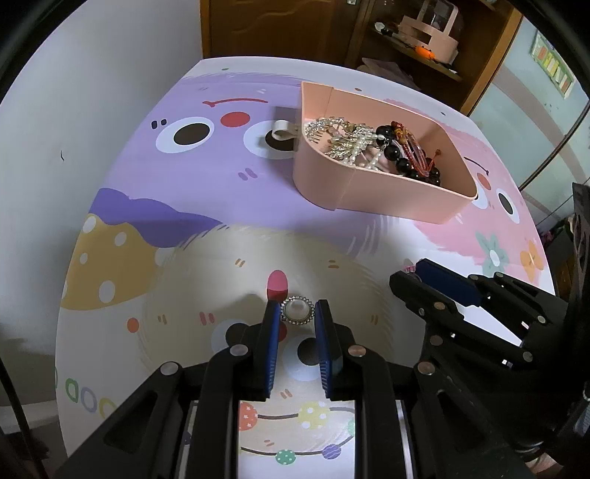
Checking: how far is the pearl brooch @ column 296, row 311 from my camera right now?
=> 12.9 cm
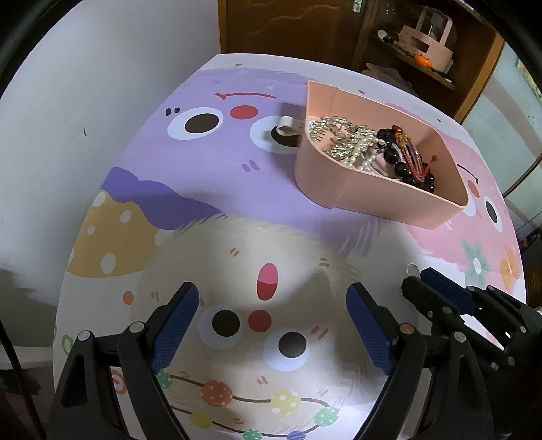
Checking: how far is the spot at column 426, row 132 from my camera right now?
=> 18.8 cm
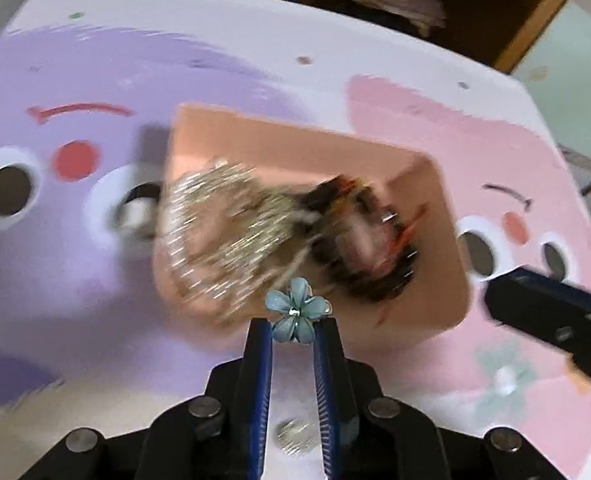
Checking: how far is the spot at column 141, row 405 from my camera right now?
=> 18.1 cm
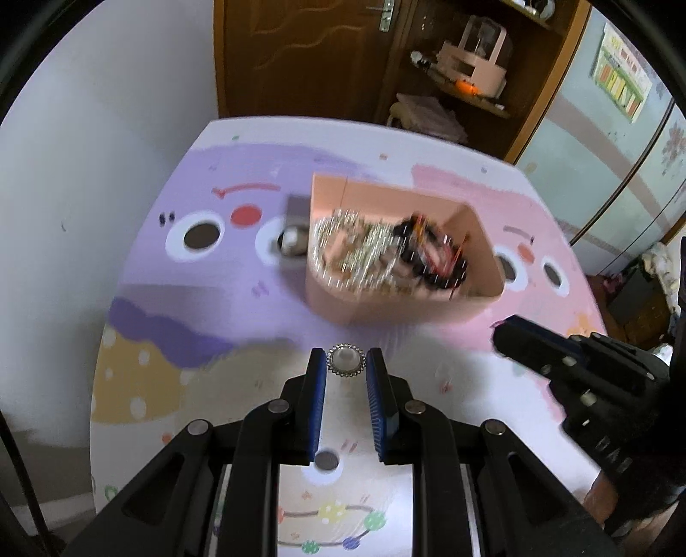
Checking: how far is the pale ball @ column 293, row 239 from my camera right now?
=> 21.3 cm
